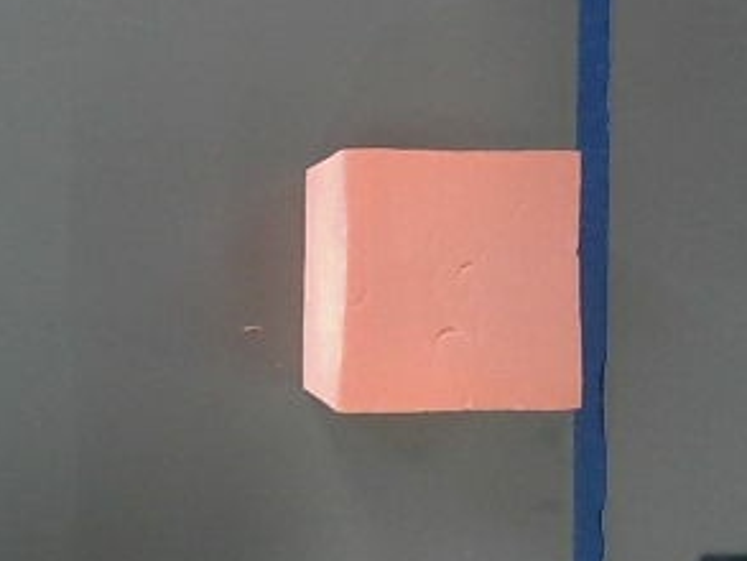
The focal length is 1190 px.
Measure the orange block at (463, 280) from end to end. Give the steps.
True size: about 7.0 cm
Endpoints: (307, 280), (577, 280)
Apparent size = 577 - 307 = 270 px
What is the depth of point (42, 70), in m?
0.33
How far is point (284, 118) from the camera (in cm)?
33.7
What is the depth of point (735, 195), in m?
0.35
